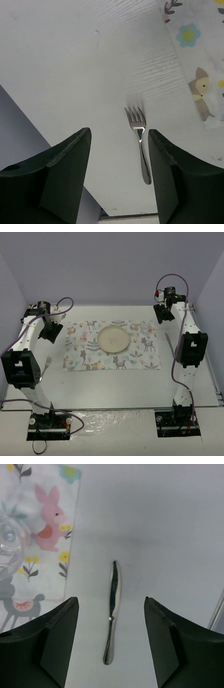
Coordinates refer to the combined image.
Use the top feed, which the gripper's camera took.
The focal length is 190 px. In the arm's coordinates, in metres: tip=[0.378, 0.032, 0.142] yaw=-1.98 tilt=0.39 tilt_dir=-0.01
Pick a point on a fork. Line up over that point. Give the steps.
Fork: pixel (140, 146)
Going straight down, the gripper lands at: (137, 76)
Offset right in the picture ≈ 0.009 m
Offset up in the picture ≈ -0.122 m
Picture right, in the arm's axes = (cos(yaw), sin(yaw)) = (cos(-1.98), sin(-1.98)) = (-0.398, -0.917)
Picture up, in the arm's axes = (-sin(yaw), cos(yaw)) = (0.917, -0.398)
Move = offset right × picture right + offset up × picture up = 0.009 × (-0.398, -0.917) + (-0.122) × (0.917, -0.398) = (-0.115, 0.040) m
New position = tip + move = (0.378, 0.032) + (-0.115, 0.040) = (0.263, 0.072) m
Distance to move = √((-0.115)² + 0.040²) = 0.122 m
Lined up before the move (within 0.02 m)? 0.122 ≥ 0.02, so no
